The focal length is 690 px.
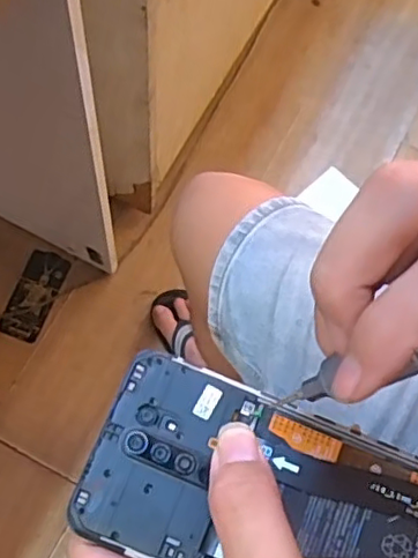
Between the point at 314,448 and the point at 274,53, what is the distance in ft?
3.948

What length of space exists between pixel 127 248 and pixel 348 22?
655 millimetres

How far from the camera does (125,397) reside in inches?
9.90

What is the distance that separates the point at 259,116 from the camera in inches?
51.02

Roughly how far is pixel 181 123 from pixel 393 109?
0.462 meters

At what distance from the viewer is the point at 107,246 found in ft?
3.467

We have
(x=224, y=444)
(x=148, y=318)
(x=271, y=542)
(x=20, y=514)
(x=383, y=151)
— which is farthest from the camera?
(x=383, y=151)

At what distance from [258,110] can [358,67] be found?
23.3 centimetres

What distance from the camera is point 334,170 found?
1.255 meters

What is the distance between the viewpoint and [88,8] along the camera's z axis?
0.785m

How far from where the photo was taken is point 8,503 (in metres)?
1.009

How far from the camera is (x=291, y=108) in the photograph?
1331 millimetres

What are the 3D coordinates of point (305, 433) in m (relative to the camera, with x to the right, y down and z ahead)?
(0.036, 0.058, 0.253)

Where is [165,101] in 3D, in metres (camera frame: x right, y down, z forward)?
(-0.061, -0.243, 0.975)

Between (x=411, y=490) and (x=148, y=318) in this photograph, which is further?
(x=148, y=318)

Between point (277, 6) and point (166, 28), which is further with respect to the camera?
point (277, 6)

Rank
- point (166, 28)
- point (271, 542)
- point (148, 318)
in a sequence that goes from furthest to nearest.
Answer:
point (148, 318) → point (166, 28) → point (271, 542)

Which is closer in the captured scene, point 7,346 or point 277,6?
point 7,346

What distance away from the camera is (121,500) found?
0.775 feet

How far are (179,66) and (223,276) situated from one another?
19.87 inches

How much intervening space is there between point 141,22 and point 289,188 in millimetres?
556

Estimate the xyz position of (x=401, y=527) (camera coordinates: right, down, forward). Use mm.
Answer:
(70, 90, 245)

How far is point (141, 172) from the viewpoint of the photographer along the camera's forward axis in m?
1.073
